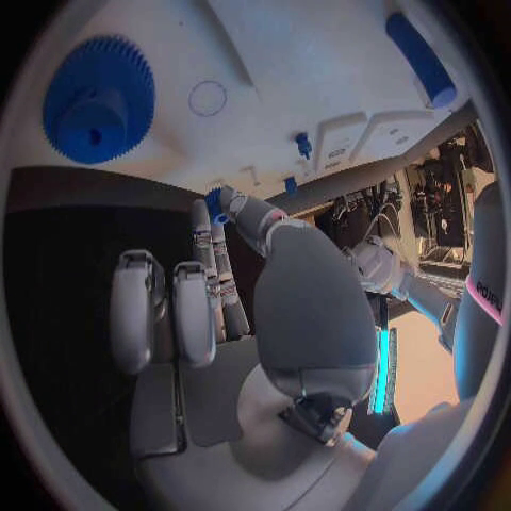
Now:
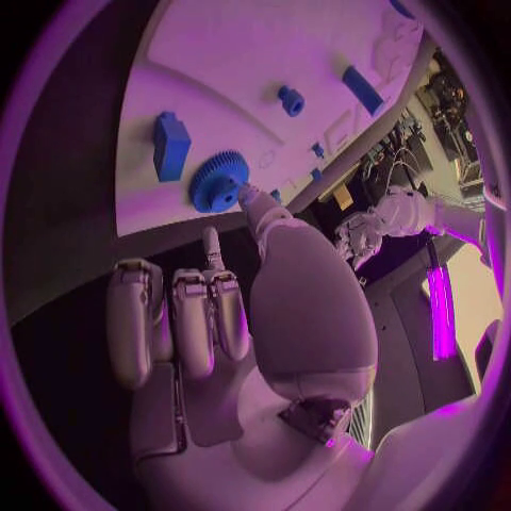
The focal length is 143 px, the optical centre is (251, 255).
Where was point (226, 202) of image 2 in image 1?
[102, 141]
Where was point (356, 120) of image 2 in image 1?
[360, 142]
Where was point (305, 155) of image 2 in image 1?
[283, 144]
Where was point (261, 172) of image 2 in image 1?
[203, 127]
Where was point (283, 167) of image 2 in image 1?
[246, 141]
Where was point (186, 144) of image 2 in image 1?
moved
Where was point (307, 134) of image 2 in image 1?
[296, 101]
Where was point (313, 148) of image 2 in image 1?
[298, 138]
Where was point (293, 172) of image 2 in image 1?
[260, 162]
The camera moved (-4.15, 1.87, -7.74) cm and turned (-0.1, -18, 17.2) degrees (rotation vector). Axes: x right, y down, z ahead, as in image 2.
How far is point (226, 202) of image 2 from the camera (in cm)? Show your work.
Match in image 1: (102, 141)
Lens distortion: too large to triangulate
Estimated depth ≈ 13.7 cm
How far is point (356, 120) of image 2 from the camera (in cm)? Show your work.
Match in image 1: (360, 142)
Lens distortion: too large to triangulate
Estimated depth ≈ 16.4 cm
